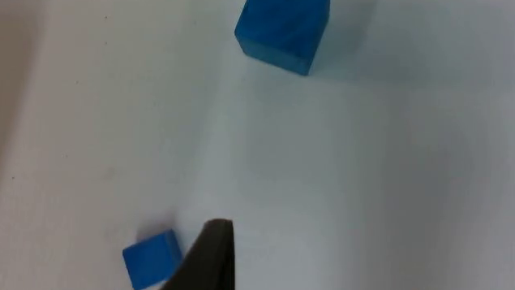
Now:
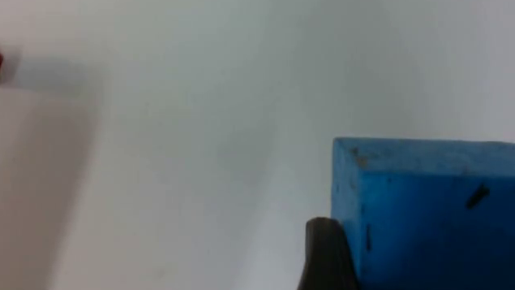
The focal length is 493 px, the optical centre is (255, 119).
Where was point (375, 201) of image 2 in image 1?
moved
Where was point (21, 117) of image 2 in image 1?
out of view
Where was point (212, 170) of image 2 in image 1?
[161, 57]
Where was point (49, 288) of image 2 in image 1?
out of view
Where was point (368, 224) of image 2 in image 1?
moved
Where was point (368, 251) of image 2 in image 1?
moved
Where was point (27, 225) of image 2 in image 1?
out of view
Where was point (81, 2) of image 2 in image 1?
out of view
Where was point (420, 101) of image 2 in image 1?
out of view
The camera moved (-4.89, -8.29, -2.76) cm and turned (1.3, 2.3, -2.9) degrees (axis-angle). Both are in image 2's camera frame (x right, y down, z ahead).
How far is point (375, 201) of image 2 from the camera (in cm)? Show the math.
Same point in image 1: it moved, so can't triangulate
Estimated depth ≈ 9.4 cm
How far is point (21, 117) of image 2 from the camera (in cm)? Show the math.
Same point in image 1: out of view, so can't triangulate
Estimated depth ≈ 41.8 cm
